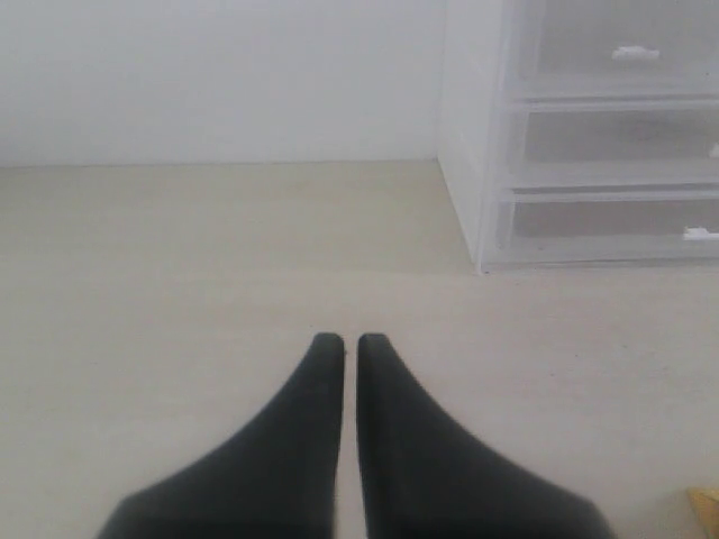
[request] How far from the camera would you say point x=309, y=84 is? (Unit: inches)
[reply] Around 25.2 in.
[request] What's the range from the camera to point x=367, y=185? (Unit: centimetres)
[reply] Around 63.3 cm.
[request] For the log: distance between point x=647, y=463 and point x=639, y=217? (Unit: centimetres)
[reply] Around 21.8 cm.
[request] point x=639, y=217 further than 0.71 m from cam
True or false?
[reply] False.
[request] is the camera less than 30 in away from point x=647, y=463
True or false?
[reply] True.
